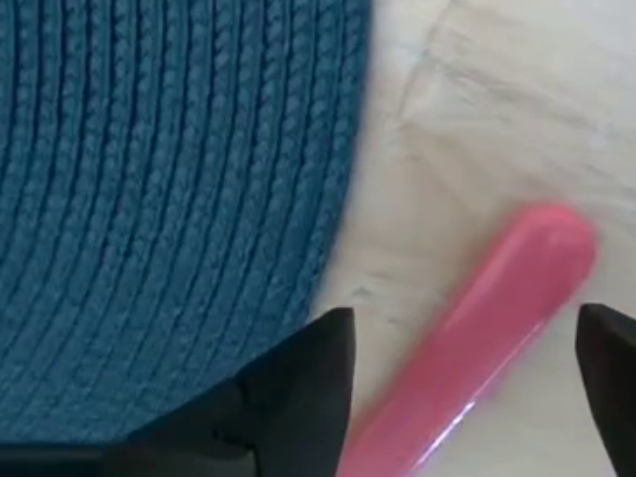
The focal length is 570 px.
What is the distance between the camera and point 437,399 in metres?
0.124

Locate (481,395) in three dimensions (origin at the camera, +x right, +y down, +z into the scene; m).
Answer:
(0.036, 0.035, 0.122)

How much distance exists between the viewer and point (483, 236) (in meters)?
0.115

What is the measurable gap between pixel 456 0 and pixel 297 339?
0.235ft

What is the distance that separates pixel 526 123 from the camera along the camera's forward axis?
109 millimetres

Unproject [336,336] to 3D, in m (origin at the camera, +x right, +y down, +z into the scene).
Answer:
(0.003, 0.015, 0.090)

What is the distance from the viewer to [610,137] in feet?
0.345

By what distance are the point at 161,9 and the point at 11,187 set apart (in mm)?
52

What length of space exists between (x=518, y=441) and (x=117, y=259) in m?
0.097

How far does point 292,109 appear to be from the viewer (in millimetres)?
118

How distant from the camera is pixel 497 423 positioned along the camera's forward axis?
0.122 meters

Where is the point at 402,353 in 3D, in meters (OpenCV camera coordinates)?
(0.019, 0.025, 0.124)

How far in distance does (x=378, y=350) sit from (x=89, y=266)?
2.60 inches

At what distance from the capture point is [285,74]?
11.6cm

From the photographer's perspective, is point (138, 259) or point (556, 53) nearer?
point (556, 53)

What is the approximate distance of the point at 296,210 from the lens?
121 mm

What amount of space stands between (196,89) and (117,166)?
0.078 ft

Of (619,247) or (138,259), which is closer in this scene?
(619,247)

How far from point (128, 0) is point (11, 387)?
0.298 feet

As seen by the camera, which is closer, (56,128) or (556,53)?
(556,53)

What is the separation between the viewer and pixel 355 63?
0.113 metres
